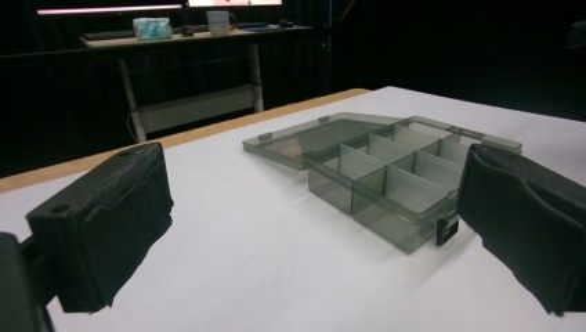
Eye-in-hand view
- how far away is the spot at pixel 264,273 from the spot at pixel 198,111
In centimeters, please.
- 175.3 centimeters or so.
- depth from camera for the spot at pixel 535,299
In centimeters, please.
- Depth: 19.4 centimeters.
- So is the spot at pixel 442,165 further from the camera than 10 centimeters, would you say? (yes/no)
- Yes
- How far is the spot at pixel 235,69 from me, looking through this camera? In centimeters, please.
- The depth is 202.3 centimeters.
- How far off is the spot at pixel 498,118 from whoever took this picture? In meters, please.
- Somewhere near 0.506 meters.
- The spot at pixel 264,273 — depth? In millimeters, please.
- Looks like 222 millimeters.
